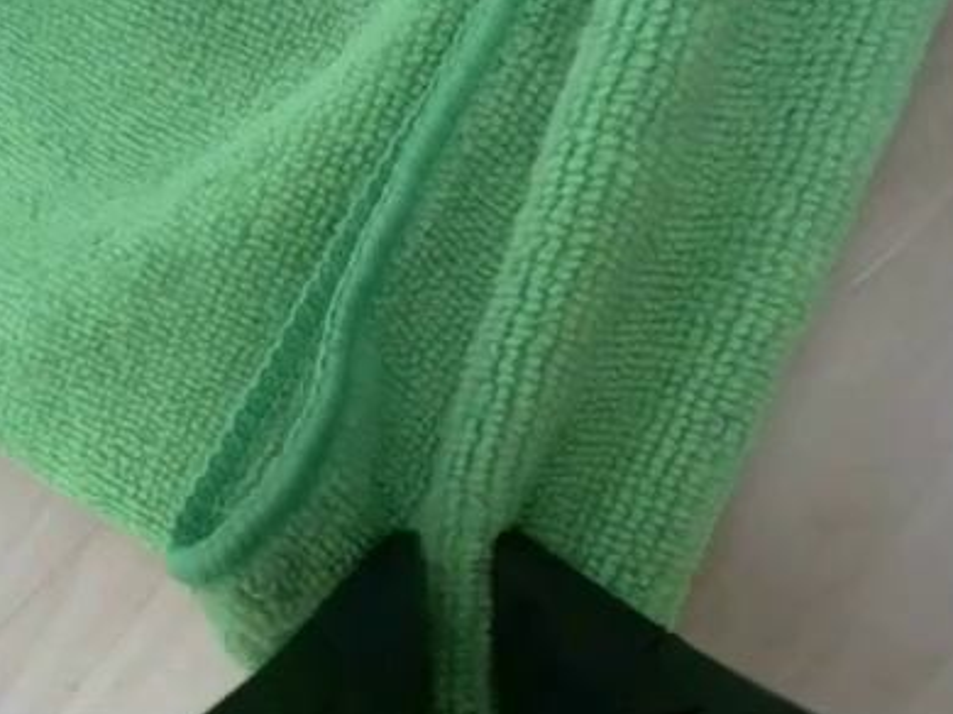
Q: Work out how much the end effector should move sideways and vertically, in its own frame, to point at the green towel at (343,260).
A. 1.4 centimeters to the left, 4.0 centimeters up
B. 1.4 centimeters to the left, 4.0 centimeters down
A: A
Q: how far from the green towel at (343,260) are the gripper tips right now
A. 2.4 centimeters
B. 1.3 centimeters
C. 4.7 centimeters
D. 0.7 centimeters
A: C
